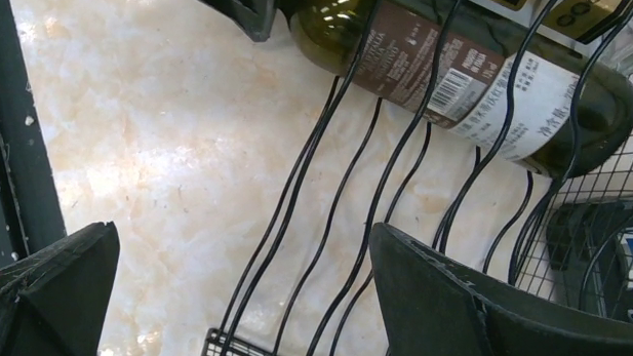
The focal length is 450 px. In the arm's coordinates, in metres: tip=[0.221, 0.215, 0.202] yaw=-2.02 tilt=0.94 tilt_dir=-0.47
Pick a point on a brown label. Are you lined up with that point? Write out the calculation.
Brown label: pixel (394, 69)
Going straight down, the gripper lands at: (238, 215)
Offset right in the image ≈ 0.092 m
Offset up in the image ≈ 0.089 m
Image right, in the arm's axes = (cos(yaw), sin(yaw)) = (cos(-2.02), sin(-2.02)) = (-0.434, -0.901)
Image up, in the arm's axes = (-sin(yaw), cos(yaw)) = (0.901, -0.434)
Move = offset right × image right + offset up × image up = 0.092 × (-0.434, -0.901) + 0.089 × (0.901, -0.434) = (0.040, -0.122) m
Target = tip + move = (0.221, 0.215) + (0.040, -0.122) = (0.261, 0.093) m
Length of the move = √(0.040² + (-0.122)²) = 0.128 m
Lined up (within 0.02 m)? 0.128 ≥ 0.02, so no
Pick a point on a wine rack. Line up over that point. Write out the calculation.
Wine rack: pixel (600, 209)
Going straight down, the gripper lands at: (238, 215)
Offset right in the image ≈ 0.241 m
Offset up in the image ≈ 0.005 m
Image right, in the arm's axes = (cos(yaw), sin(yaw)) = (cos(-2.02), sin(-2.02)) = (-0.434, -0.901)
Image up, in the arm's axes = (-sin(yaw), cos(yaw)) = (0.901, -0.434)
Move = offset right × image right + offset up × image up = 0.241 × (-0.434, -0.901) + 0.005 × (0.901, -0.434) = (-0.100, -0.219) m
Target = tip + move = (0.221, 0.215) + (-0.100, -0.219) = (0.121, -0.004) m
Length of the move = √((-0.100)² + (-0.219)²) = 0.241 m
Lined up to begin with (within 0.02 m)? 0.241 ≥ 0.02, so no
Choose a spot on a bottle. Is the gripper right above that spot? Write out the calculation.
Bottle: pixel (325, 2)
Going straight down, the gripper lands at: (238, 215)
Offset right in the image ≈ 0.051 m
Offset up in the image ≈ 0.128 m
Image right, in the arm's axes = (cos(yaw), sin(yaw)) = (cos(-2.02), sin(-2.02)) = (-0.434, -0.901)
Image up, in the arm's axes = (-sin(yaw), cos(yaw)) = (0.901, -0.434)
Move = offset right × image right + offset up × image up = 0.051 × (-0.434, -0.901) + 0.128 × (0.901, -0.434) = (0.093, -0.102) m
Target = tip + move = (0.221, 0.215) + (0.093, -0.102) = (0.314, 0.113) m
Length of the move = √(0.093² + (-0.102)²) = 0.138 m
Lined up (within 0.02 m)? 0.138 ≥ 0.02, so no
